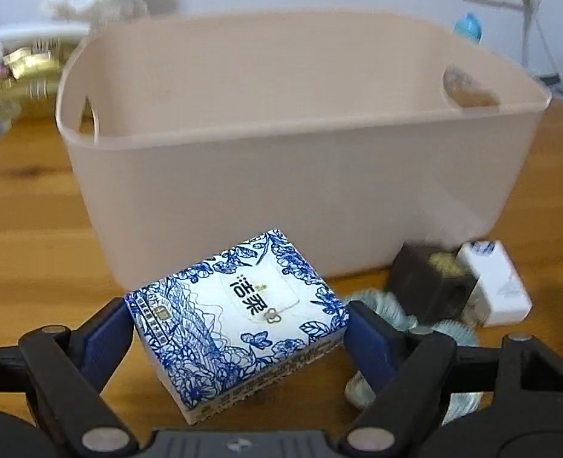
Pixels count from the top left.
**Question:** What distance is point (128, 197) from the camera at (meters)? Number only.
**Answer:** 0.197

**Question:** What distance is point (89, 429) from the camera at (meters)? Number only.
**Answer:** 0.062

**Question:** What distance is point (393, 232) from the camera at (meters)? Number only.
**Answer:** 0.260

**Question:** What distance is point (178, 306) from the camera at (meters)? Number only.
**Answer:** 0.139

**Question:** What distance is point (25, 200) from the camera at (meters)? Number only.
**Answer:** 0.330

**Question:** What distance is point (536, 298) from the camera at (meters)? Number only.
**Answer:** 0.277

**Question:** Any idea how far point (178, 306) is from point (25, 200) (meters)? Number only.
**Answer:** 0.265

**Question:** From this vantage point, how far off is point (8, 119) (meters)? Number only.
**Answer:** 0.429

